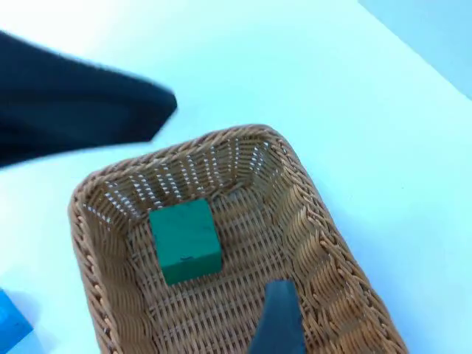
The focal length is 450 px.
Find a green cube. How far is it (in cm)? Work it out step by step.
Pixel: (184, 232)
Edges: (176, 205), (196, 277)
Size in the image = √((196 − 176)² + (277 − 205)²) = 75 px
True size ≈ 6.5 cm
Distance from the camera = focal length × true size ÷ size in the image = 450 × 6.5 ÷ 75 = 39.0 cm
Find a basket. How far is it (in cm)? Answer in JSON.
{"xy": [277, 232], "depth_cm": 41.3}
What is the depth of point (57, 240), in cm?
42.0
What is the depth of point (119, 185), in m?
0.386
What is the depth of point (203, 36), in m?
0.547
